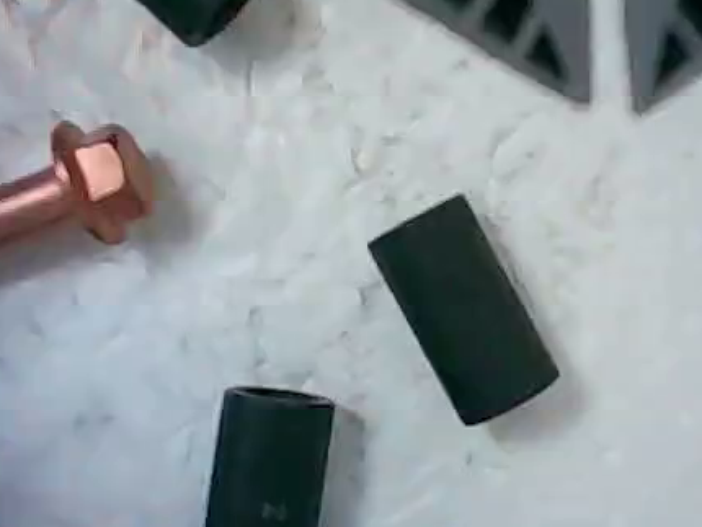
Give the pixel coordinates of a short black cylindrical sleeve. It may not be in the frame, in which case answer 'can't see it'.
(462, 310)
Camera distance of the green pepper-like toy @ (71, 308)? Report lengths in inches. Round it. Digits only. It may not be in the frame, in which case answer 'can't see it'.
can't see it
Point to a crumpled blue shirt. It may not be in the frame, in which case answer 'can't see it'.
can't see it
